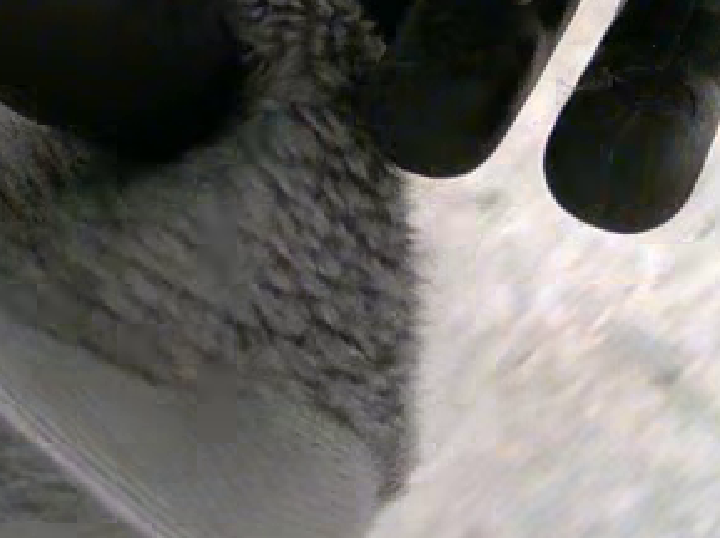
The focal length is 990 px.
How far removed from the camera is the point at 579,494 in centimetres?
48.2

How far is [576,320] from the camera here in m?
0.507

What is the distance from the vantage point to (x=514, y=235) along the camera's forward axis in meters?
0.519

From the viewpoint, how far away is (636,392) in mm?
497

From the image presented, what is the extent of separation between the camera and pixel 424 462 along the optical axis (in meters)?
0.486

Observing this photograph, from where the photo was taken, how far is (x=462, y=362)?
1.641 ft

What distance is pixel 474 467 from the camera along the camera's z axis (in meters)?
0.485

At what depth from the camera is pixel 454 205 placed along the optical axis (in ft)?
1.720

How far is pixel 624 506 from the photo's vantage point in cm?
48.0
